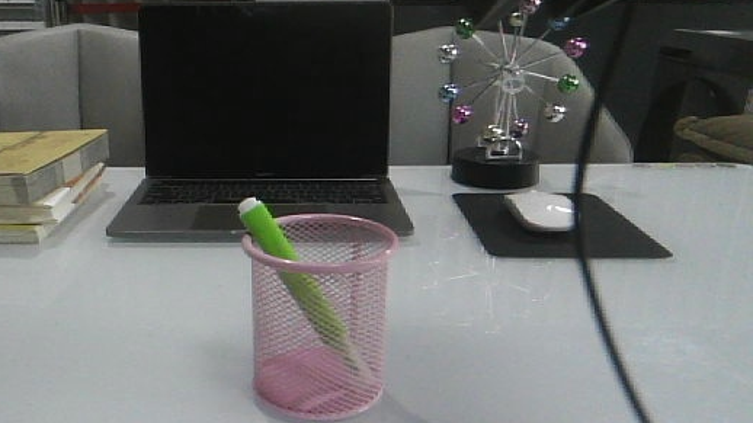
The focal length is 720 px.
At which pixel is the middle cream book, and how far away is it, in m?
(48, 207), 0.697 m
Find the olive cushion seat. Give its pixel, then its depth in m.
(715, 138), 1.583 m
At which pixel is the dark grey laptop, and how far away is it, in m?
(250, 111), 0.871 m
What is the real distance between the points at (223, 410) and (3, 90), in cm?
98.6
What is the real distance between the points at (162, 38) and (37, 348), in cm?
49.9
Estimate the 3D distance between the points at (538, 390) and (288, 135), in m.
0.53
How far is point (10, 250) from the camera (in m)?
0.69
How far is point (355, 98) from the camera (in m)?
0.86
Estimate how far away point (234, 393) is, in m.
0.44
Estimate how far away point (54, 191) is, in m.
0.72
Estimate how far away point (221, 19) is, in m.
0.85
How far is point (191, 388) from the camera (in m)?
0.45
